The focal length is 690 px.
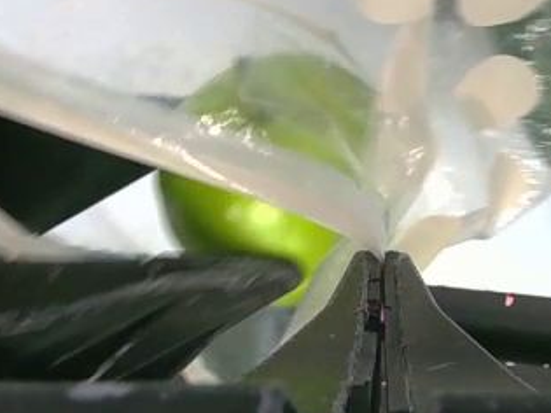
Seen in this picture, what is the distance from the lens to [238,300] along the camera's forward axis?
200 millimetres

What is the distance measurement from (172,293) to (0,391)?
5.94 inches

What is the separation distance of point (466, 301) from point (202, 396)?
14.13 inches

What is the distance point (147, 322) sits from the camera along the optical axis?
0.190 metres

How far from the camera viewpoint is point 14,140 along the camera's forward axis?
22.2cm

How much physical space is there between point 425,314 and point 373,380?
0.024 m

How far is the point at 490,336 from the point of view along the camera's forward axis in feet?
1.234

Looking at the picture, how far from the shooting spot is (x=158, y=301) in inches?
7.30

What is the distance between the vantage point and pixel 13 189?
0.762ft

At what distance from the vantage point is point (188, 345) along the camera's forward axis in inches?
8.07

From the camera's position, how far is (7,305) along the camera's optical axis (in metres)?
0.156

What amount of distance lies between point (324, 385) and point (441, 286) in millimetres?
312

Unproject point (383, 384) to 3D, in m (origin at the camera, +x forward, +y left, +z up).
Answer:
(0.082, -0.013, -0.021)

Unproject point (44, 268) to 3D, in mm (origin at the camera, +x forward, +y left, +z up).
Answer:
(170, 54, -14)
